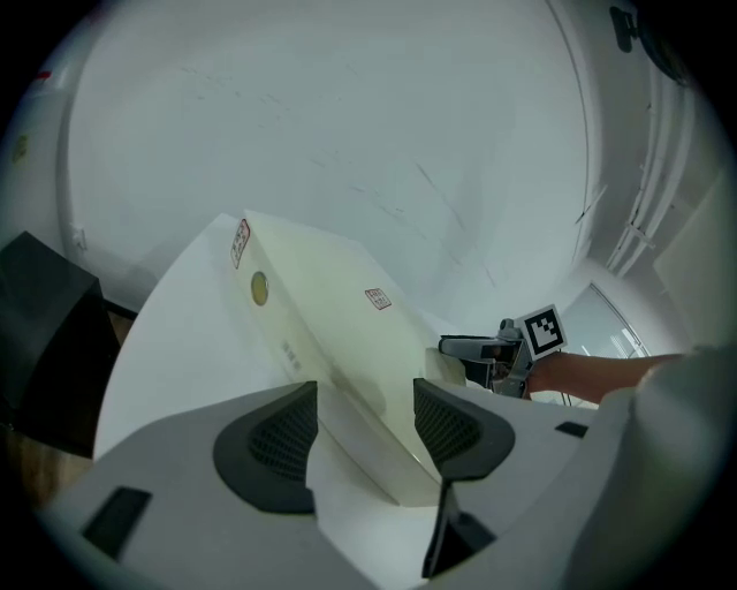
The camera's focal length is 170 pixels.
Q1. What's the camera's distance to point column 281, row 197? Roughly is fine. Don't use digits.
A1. Thirty-nine centimetres

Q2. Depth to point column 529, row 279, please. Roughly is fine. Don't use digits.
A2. One hundred thirteen centimetres

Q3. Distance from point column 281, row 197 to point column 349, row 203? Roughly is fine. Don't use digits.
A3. Nineteen centimetres

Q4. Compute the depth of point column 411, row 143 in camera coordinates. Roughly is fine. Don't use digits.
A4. Thirty-eight centimetres

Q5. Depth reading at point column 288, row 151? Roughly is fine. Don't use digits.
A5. Thirty-two centimetres

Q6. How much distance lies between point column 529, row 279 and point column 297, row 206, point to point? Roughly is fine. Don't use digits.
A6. One hundred sixty-seven centimetres

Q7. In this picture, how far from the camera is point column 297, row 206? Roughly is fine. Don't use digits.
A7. Forty-two centimetres

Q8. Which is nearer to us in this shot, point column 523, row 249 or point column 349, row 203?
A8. Point column 349, row 203

